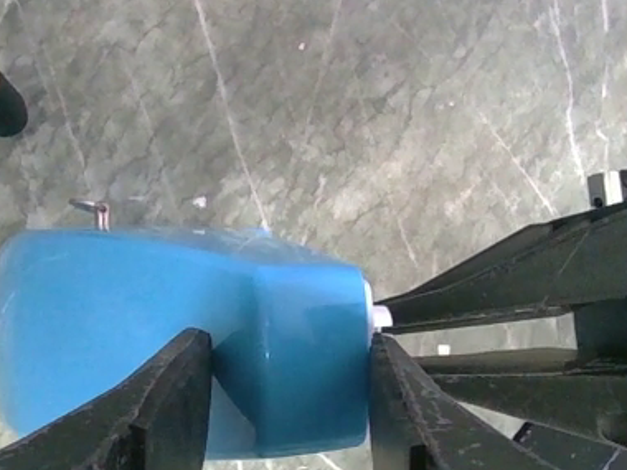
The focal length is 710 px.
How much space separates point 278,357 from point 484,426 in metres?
0.054

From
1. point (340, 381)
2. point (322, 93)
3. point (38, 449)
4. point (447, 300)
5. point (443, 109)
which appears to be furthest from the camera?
point (443, 109)

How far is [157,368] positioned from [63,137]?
225mm

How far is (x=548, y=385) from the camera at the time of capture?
0.162 meters

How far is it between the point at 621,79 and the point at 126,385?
1.477 ft

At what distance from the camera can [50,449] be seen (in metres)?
0.084

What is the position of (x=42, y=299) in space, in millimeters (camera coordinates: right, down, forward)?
(-79, 19, 208)

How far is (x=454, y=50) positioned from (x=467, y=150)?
0.058 metres

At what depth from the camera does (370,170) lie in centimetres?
38.2

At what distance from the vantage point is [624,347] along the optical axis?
0.180 metres

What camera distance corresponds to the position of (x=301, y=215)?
1.191 ft

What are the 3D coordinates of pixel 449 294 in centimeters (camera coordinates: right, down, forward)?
(3.4, 1.5, 17.6)

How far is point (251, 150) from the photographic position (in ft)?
1.159

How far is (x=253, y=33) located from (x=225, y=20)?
15 mm

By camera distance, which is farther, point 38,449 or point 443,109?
point 443,109

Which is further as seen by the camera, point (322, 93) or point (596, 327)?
point (322, 93)

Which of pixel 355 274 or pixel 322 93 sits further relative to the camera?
pixel 322 93

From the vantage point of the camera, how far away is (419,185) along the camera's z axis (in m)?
0.396

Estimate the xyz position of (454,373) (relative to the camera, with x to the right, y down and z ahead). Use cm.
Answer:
(3.5, 3.5, 17.7)

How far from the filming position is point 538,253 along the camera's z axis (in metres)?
0.164

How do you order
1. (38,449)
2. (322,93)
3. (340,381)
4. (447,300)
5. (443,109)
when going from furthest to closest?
(443,109) > (322,93) > (447,300) > (340,381) > (38,449)

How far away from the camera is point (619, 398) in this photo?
152 mm

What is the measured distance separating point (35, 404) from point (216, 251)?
0.103 metres
